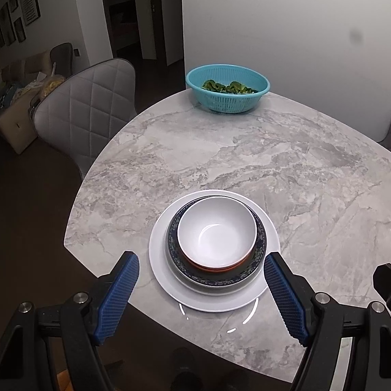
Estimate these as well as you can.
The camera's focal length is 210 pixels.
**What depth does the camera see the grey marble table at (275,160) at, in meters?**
It's roughly 0.483 meters from the lens.

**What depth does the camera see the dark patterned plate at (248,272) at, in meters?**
It's roughly 0.280 meters from the lens.

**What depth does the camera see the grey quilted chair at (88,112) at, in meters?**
It's roughly 0.651 meters from the lens.

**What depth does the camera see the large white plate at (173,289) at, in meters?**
It's roughly 0.304 meters from the lens.

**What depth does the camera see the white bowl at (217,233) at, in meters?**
It's roughly 0.320 meters from the lens.

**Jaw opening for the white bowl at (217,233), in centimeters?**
Roughly 11.1 centimeters.

